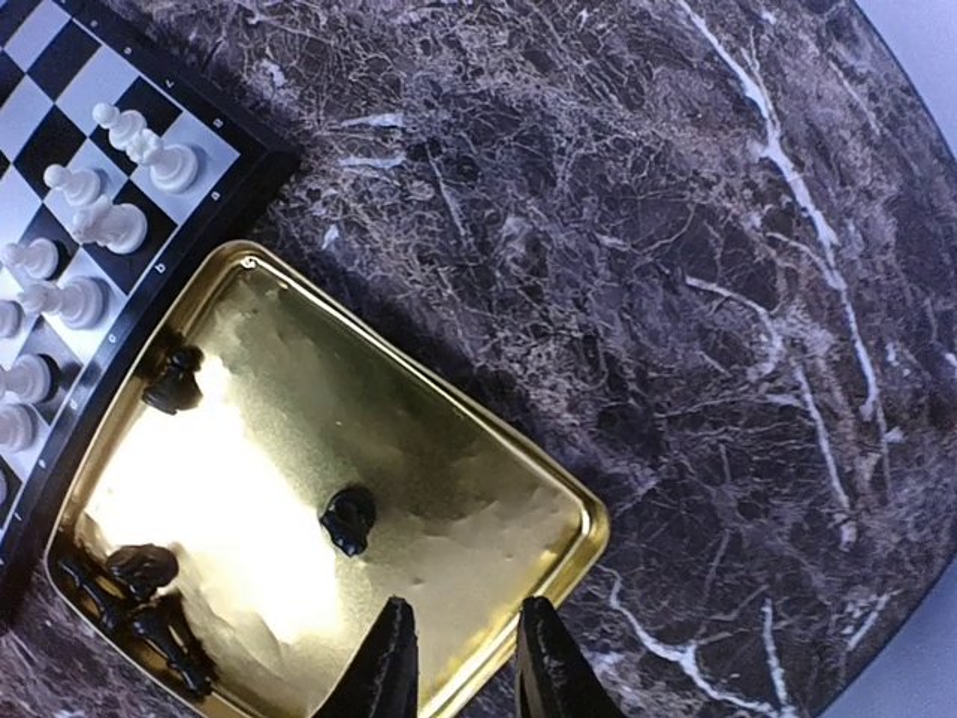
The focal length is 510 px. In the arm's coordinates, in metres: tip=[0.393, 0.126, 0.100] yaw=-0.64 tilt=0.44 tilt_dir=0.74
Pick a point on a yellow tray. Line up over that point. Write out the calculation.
Yellow tray: pixel (314, 407)
Going straight down, the gripper lands at: (446, 503)
Offset right in the image ≈ -0.046 m
Offset up in the image ≈ 0.035 m
Image right, in the arm's axes = (cos(yaw), sin(yaw)) = (cos(-0.64), sin(-0.64)) = (0.802, -0.597)
Image up, in the arm's axes = (-sin(yaw), cos(yaw)) = (0.597, 0.802)
Move = offset right · image right + offset up · image up = -0.046 · (0.802, -0.597) + 0.035 · (0.597, 0.802) = (-0.016, 0.056) m
Goal = tip + move = (0.393, 0.126) + (-0.016, 0.056) = (0.377, 0.182) m
Distance to move = √((-0.016)² + 0.056²) = 0.058 m
Lined up to begin with (within 0.02 m)? 0.058 ≥ 0.02, so no
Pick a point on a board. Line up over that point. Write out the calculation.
Board: pixel (71, 56)
Going straight down, the gripper lands at: (446, 503)
Offset right in the image ≈ -0.163 m
Offset up in the image ≈ 0.183 m
Image right, in the arm's axes = (cos(yaw), sin(yaw)) = (cos(-0.64), sin(-0.64)) = (0.802, -0.597)
Image up, in the arm's axes = (-sin(yaw), cos(yaw)) = (0.597, 0.802)
Move = offset right · image right + offset up · image up = -0.163 · (0.802, -0.597) + 0.183 · (0.597, 0.802) = (-0.021, 0.244) m
Goal = tip + move = (0.393, 0.126) + (-0.021, 0.244) = (0.372, 0.370) m
Distance to move = √((-0.021)² + 0.244²) = 0.245 m
Lined up to begin with (within 0.02 m)? 0.245 ≥ 0.02, so no
